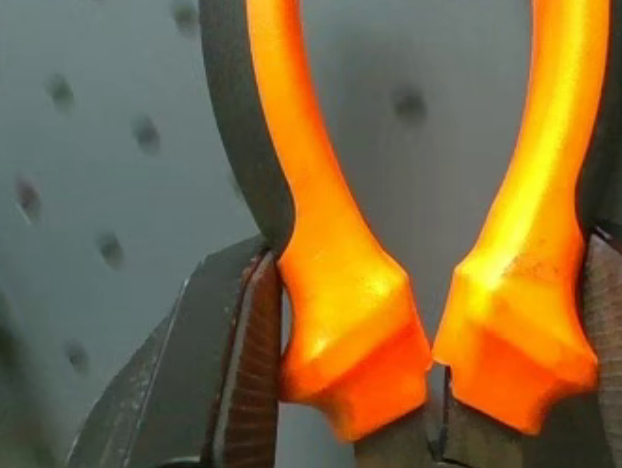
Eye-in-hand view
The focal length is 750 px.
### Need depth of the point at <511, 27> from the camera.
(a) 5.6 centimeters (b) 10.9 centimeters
(b)

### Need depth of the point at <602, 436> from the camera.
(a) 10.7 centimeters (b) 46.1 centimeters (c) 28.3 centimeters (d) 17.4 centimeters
(a)

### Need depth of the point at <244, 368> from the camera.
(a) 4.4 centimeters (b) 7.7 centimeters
(b)

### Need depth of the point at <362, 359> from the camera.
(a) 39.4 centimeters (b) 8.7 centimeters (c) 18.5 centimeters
(b)

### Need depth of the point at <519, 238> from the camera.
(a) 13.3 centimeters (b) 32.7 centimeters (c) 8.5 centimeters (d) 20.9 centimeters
(c)

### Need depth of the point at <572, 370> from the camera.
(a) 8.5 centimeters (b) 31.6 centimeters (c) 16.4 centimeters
(a)

